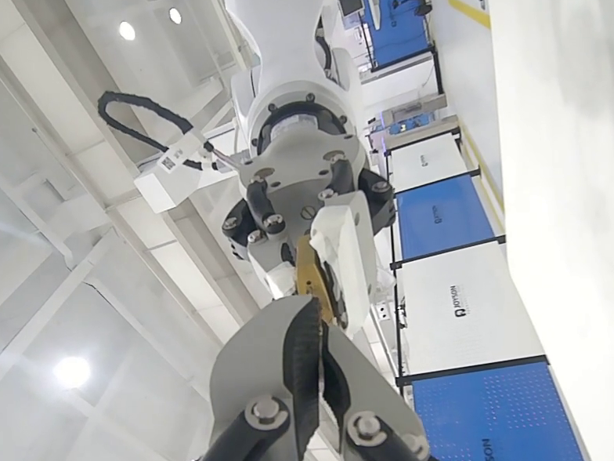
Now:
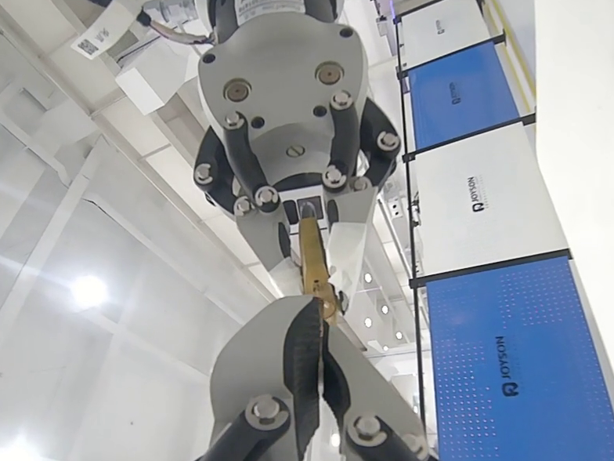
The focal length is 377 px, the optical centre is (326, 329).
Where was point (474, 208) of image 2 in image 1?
[457, 313]
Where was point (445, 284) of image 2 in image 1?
[430, 383]
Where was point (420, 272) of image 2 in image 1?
[406, 371]
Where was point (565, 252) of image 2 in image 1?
[543, 357]
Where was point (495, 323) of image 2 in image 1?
[480, 425]
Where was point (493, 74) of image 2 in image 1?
[470, 200]
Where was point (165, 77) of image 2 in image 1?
[180, 183]
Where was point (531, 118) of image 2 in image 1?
[504, 237]
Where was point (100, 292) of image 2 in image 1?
[83, 374]
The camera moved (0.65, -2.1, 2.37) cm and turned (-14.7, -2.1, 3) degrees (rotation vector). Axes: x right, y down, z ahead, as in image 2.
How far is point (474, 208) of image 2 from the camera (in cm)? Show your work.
Same point in image 1: (457, 313)
Lens distortion: small
Corrected for the turn = (457, 313) rotated by (14.7, 2.1, -3) degrees = (476, 204)
Parallax in y = 204 - 208 = -4 px, too small to triangulate
Depth ~ 293.5 cm
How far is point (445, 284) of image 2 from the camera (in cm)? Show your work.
Same point in image 1: (430, 383)
Lens distortion: small
Corrected for the turn = (430, 383) rotated by (14.7, 2.1, -3) degrees = (445, 280)
Parallax in y = 280 - 284 = -4 px, too small to triangulate
Depth ~ 273.0 cm
